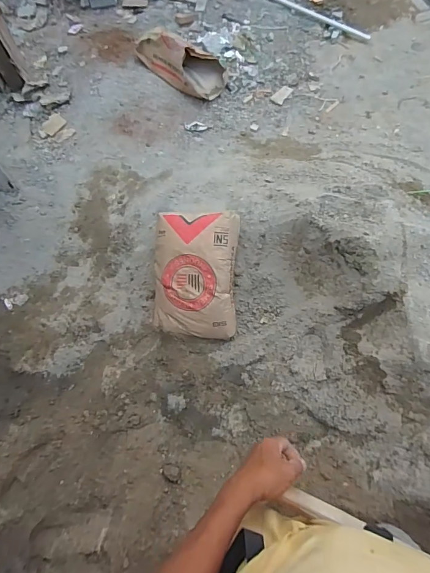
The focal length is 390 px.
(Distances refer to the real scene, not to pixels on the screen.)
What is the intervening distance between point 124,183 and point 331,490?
5.967 ft

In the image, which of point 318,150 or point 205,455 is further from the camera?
point 318,150

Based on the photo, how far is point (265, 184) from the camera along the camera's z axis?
77.70 inches

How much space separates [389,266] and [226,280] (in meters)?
0.640

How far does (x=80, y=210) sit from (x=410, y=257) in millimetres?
1677

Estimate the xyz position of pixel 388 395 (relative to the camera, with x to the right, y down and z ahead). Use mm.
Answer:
(650, 409, 1499)

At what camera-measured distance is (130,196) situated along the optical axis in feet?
7.001

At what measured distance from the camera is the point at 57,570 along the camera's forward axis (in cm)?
135.8

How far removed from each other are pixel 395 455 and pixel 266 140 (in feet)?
6.223

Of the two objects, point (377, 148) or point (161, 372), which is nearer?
point (161, 372)

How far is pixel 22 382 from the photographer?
1.844 metres

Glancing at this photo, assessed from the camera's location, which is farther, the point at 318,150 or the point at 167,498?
the point at 318,150

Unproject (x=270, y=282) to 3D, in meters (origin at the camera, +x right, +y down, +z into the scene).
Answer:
(0.256, -0.019, 1.806)

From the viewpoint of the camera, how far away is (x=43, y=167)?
235.4 centimetres

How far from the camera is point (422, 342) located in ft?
4.635

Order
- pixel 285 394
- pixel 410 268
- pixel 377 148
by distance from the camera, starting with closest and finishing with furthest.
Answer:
pixel 410 268 < pixel 285 394 < pixel 377 148

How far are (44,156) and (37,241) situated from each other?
69.0 centimetres

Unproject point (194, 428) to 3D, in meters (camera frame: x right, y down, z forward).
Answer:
(-0.088, 0.603, 1.660)

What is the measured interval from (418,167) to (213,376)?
1.590 meters

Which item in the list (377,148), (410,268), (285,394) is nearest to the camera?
(410,268)

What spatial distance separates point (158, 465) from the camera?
1.607 meters

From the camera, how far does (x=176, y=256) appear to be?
5.611 ft

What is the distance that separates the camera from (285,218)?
168.1 cm
